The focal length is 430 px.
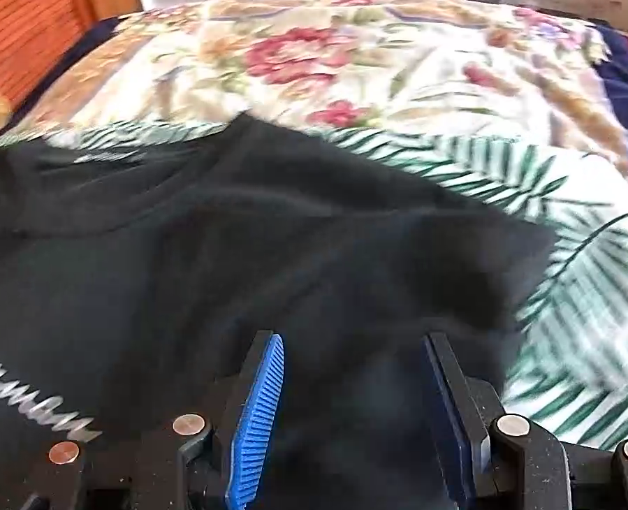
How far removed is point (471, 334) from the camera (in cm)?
19.0

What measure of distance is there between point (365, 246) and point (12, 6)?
1129mm

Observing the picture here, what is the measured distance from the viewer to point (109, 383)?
205mm

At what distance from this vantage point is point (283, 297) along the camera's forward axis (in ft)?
0.710

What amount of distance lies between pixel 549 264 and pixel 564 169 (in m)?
0.090

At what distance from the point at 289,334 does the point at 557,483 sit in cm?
15.6

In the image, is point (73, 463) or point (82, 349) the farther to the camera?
point (82, 349)

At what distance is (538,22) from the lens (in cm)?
94.6

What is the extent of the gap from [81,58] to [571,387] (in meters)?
1.330

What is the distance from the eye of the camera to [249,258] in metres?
0.237

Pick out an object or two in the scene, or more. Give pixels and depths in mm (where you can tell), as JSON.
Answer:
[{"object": "bed", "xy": [585, 262], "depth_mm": 209}, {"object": "black T-shirt", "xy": [186, 248]}]

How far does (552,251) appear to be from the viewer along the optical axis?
0.217 metres

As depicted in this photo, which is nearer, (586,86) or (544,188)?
(544,188)

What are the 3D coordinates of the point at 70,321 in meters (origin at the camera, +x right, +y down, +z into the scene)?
(-0.148, 0.041, 0.230)

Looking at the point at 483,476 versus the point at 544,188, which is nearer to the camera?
the point at 483,476

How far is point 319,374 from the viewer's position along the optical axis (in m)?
0.187

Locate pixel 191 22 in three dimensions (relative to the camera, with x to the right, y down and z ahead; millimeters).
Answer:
(-403, -729, 1198)

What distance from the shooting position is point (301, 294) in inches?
8.53
